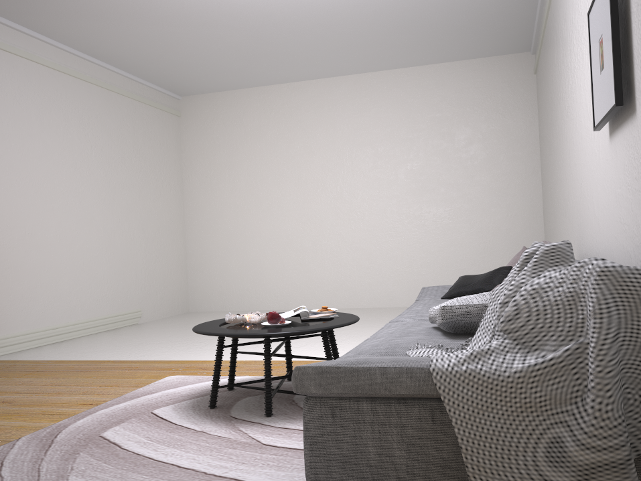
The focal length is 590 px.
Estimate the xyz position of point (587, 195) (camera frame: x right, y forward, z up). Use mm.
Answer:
(1649, 3611, 275)

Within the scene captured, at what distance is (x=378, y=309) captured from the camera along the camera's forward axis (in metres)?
7.89

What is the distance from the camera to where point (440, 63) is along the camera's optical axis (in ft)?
25.6

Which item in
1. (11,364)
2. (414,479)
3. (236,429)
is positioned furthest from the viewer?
(11,364)

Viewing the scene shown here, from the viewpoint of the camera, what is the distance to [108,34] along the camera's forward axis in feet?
20.8

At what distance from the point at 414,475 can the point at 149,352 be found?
407 centimetres

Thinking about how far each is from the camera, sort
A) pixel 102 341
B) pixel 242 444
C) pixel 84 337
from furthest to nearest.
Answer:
pixel 84 337, pixel 102 341, pixel 242 444

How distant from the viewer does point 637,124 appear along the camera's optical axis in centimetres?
225

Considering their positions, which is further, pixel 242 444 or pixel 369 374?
pixel 242 444

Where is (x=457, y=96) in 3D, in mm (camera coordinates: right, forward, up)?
(1796, 7754, 1888)

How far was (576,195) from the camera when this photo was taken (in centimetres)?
415

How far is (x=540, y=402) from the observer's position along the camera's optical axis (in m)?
1.56

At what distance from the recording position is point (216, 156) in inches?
346

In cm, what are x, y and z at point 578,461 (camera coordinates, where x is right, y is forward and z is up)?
(64, 146, -55)

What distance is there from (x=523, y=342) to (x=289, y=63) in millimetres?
6491

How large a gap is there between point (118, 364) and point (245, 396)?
1.79 meters

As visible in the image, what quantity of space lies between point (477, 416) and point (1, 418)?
2.83 metres

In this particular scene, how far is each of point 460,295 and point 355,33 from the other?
3849 mm

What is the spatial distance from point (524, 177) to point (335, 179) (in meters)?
2.51

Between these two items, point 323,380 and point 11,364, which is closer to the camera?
point 323,380

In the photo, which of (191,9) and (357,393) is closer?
(357,393)

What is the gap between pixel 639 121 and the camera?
2.21 metres

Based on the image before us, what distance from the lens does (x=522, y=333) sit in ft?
5.54
